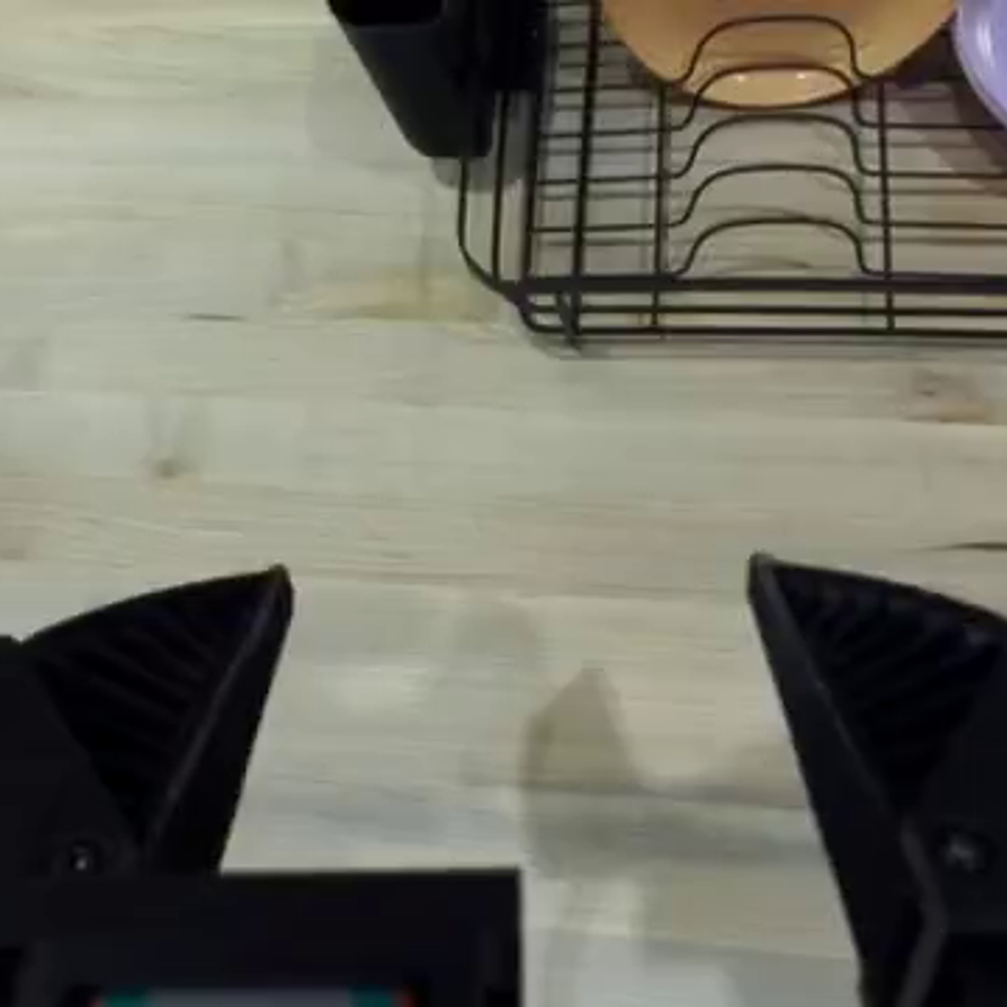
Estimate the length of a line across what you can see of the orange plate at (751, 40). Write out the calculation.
True span ≈ 13.6 cm
Opposite edges: (633, 53), (913, 53)
Span in the image = 913 - 633 = 280 px
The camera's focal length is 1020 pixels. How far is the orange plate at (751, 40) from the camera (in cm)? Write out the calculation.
Depth = focal length * true span / span in the image = 1020 * 13.6 / 280 = 49.5 cm
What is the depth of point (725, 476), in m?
0.490
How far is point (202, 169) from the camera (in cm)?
57.1
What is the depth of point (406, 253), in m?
0.541
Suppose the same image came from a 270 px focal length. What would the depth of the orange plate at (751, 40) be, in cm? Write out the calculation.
Depth = focal length * true span / span in the image = 270 * 13.6 / 280 = 13.1 cm
